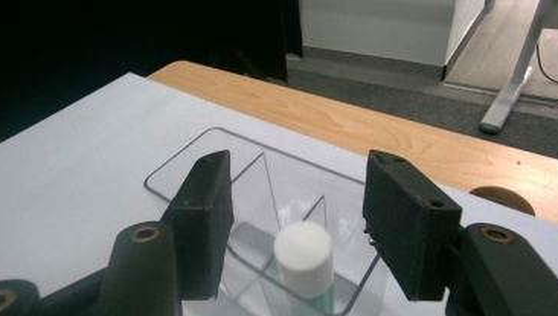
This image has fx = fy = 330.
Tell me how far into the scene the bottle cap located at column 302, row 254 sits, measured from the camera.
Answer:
Somewhere near 14.2 cm.
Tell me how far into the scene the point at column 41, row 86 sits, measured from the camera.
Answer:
Somewhere near 86.7 cm.
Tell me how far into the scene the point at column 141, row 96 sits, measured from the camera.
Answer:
Somewhere near 48.3 cm.
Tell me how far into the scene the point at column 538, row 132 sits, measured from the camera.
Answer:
Somewhere near 124.1 cm.
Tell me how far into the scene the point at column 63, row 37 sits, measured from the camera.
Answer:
Somewhere near 88.1 cm.
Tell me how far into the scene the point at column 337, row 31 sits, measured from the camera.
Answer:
Somewhere near 172.7 cm.
